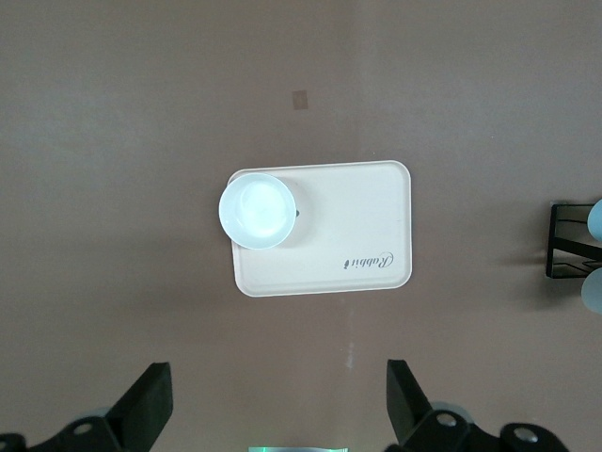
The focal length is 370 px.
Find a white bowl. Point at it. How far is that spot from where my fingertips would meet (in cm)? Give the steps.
Where the fingertips would meet: pixel (281, 368), depth ≈ 16.4 cm
White bowl: pixel (258, 211), depth ≈ 60.1 cm
Ahead = object depth − fingertip depth = 60.1 − 16.4 = 43.7 cm
Right of the fingertips ≈ -6.5 cm
Down from the fingertips ≈ -9.3 cm
Straight-line distance = √(ahead² + right² + down²) = √(43.7² + (-6.5)² + (-9.3)²) = 45.1 cm
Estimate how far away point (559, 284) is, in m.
0.646
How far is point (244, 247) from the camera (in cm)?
62.5
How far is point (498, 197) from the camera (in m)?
0.621
